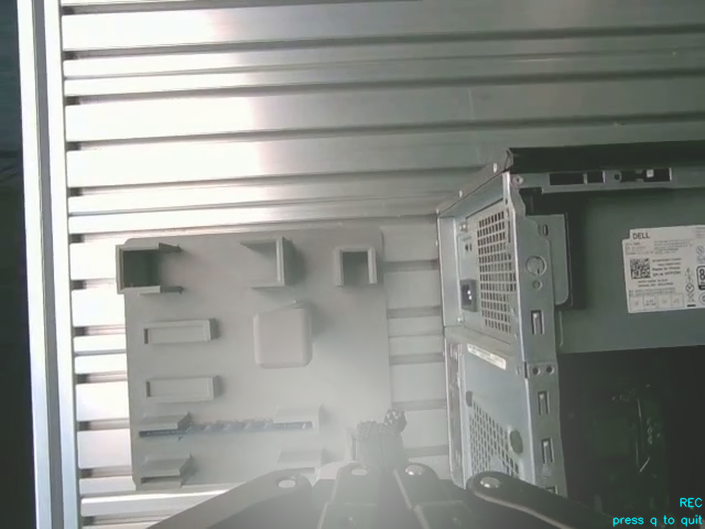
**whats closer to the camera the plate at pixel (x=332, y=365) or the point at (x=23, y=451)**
plate at pixel (x=332, y=365)

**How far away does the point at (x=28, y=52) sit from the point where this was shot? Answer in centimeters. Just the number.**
37.5

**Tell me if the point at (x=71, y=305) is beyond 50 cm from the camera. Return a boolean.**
False

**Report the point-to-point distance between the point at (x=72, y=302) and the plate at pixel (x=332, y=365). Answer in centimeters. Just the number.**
22.9

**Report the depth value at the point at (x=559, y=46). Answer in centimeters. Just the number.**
38.3

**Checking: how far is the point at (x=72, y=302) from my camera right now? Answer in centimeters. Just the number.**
37.1

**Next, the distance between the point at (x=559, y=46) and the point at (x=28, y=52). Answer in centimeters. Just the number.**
46.5

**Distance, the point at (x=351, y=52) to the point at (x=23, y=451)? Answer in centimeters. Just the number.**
136.8

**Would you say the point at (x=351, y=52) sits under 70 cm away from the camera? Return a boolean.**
True

